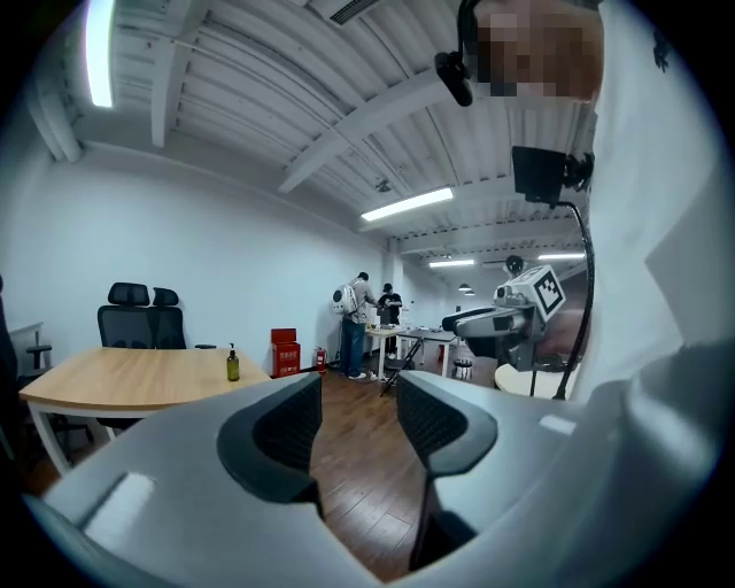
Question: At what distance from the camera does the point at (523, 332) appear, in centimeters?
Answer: 19

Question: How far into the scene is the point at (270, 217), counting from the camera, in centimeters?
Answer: 162

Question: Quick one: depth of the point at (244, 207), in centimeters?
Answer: 139

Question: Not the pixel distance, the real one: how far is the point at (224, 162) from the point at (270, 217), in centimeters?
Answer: 74

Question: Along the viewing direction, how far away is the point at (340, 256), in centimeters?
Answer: 240

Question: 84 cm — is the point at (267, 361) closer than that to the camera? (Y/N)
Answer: N

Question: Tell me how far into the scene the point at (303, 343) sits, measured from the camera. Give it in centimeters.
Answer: 198

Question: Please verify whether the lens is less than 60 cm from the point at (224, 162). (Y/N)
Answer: N

